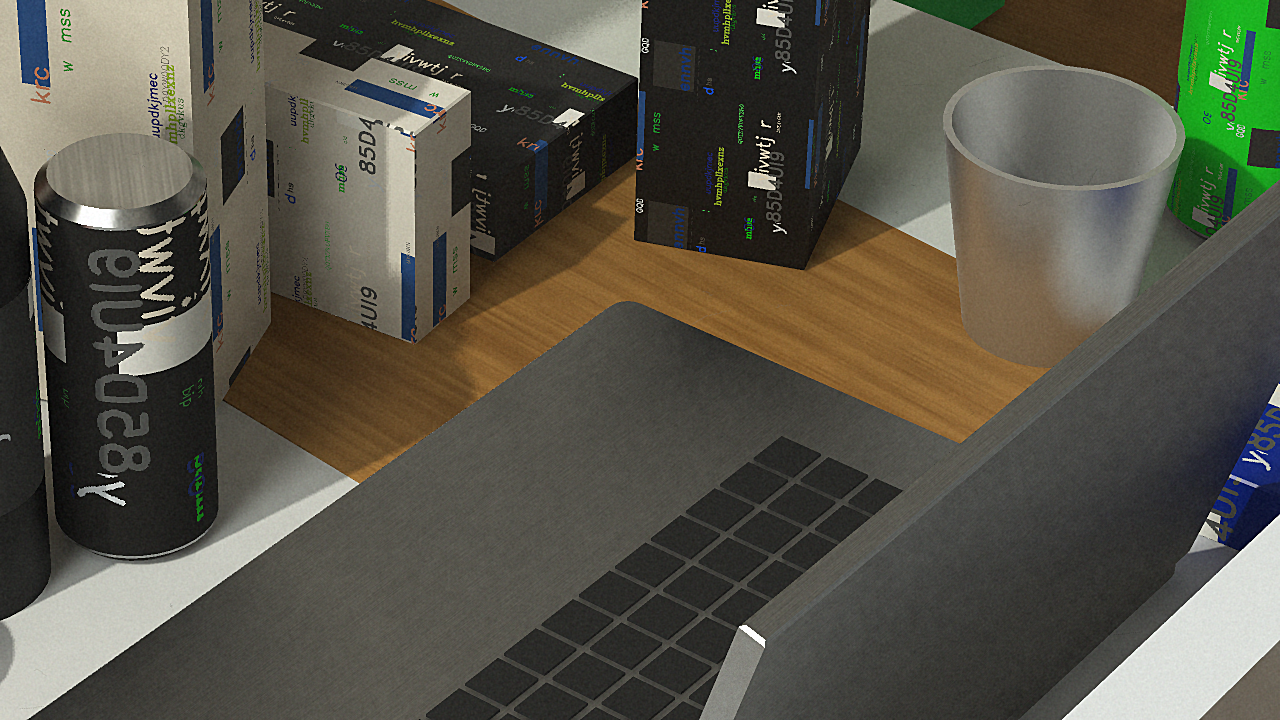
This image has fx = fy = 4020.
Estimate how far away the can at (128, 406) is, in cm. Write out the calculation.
True span ≈ 14.0 cm
Edge pixels: (118, 133), (135, 560)
Span in the image = √((135 − 118)² + (560 − 133)²) = 427 px
Distance from the camera = focal length × true span / span in the image = 4020 × 14.0 / 427 = 131.8 cm
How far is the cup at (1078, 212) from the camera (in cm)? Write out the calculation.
True span ≈ 7.3 cm
Edge pixels: (953, 225), (1165, 204)
Span in the image = √((1165 − 953)² + (225 − 204)²) = 213 px
Distance from the camera = focal length × true span / span in the image = 4020 × 7.3 / 213 = 137.8 cm
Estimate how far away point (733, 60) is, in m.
1.409
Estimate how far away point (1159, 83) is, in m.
2.871
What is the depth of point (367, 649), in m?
1.244
